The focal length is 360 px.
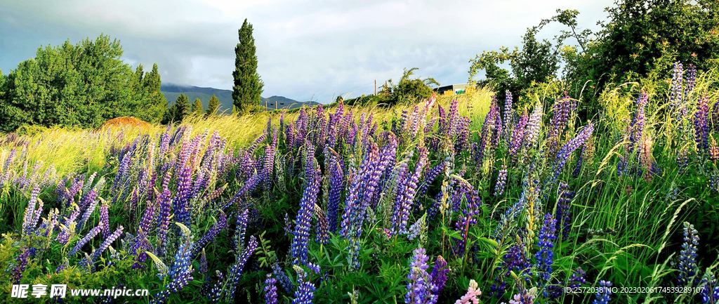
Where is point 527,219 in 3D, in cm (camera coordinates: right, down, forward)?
(76, 30, 164)

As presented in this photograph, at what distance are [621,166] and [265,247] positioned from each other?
292cm

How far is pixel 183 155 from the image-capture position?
3217mm

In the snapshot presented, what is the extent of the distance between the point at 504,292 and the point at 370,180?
908 millimetres

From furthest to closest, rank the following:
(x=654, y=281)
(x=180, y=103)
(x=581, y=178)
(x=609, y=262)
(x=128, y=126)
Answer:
(x=180, y=103), (x=128, y=126), (x=581, y=178), (x=609, y=262), (x=654, y=281)

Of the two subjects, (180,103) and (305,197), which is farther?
(180,103)

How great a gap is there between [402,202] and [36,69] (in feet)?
92.4

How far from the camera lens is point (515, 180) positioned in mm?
3086

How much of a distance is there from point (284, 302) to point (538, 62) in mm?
6450

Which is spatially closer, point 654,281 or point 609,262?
point 654,281

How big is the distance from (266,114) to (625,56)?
423 inches

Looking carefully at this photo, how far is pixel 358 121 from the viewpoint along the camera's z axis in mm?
8125

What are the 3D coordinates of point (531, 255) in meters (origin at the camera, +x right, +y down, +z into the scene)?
(0.95, 0.57, 2.01)

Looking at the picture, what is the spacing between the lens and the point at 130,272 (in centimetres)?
213

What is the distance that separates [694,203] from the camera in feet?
8.64

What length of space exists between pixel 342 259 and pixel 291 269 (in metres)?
0.35

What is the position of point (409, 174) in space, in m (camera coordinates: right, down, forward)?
(0.32, 0.14, 2.30)

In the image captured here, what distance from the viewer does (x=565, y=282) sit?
6.20 ft

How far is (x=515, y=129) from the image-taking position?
3.47 metres

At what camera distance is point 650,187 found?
296 centimetres

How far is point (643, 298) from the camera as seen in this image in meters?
2.05

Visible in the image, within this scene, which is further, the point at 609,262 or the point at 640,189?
the point at 640,189

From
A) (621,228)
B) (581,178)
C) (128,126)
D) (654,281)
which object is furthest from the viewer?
(128,126)
